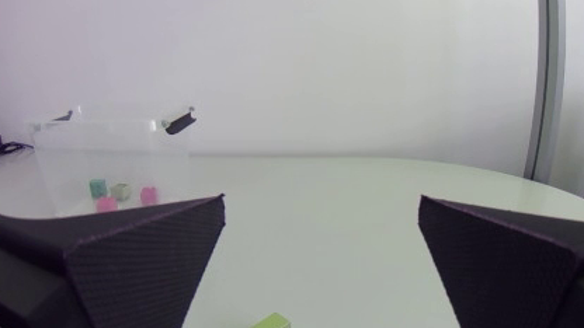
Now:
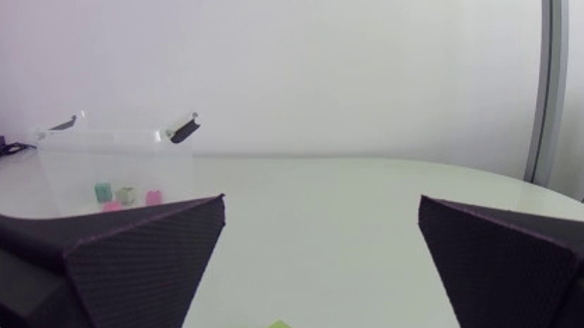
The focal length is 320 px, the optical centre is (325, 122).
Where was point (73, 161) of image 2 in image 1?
[69, 155]
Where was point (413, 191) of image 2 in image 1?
[413, 191]
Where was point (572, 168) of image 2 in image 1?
[571, 167]
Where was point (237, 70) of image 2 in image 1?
[235, 70]
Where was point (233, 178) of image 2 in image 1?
[232, 177]
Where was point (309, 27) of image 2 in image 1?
[307, 27]
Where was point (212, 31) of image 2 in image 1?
[210, 31]
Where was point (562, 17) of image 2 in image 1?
[559, 14]
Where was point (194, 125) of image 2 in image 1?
[190, 118]
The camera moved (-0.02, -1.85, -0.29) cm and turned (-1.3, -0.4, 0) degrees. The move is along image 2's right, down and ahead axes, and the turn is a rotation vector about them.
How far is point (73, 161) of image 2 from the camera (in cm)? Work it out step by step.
Match in image 1: (69, 155)
Lens distortion: too large to triangulate
Depth by eye ≈ 37.3 cm
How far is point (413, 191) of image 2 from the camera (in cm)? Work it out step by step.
Match in image 1: (413, 191)
Lens distortion: small
With the camera's turn undone = (413, 191) rotated by (1.3, 0.4, 0) degrees = (415, 184)
Shift in y = 184 - 191 = -7 px, too small to triangulate
Depth by eye ≈ 61.9 cm
